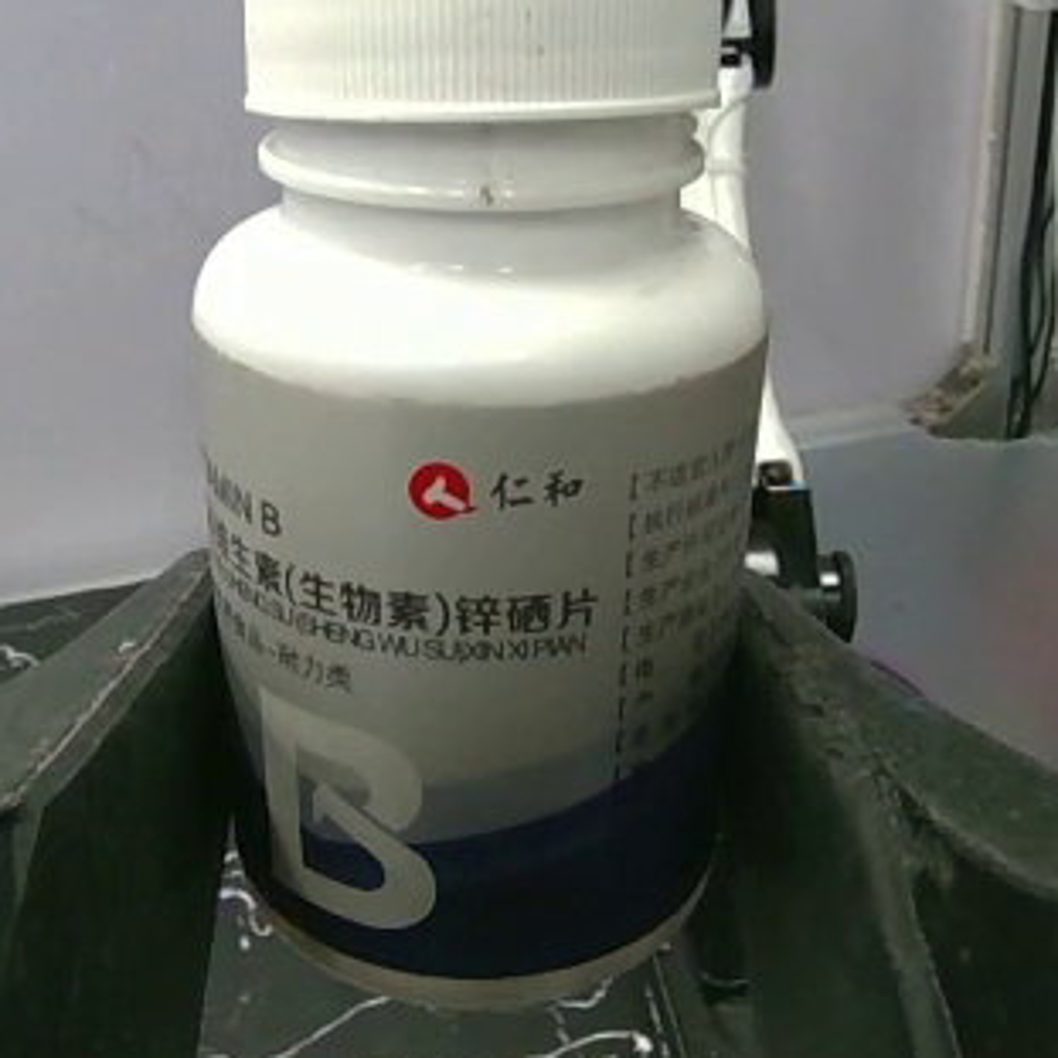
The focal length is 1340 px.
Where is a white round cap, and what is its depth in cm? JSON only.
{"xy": [386, 35], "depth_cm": 9.1}
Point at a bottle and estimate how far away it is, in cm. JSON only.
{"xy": [484, 358], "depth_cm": 9.5}
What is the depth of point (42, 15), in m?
0.637
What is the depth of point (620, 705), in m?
0.109
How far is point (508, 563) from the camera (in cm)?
10.0
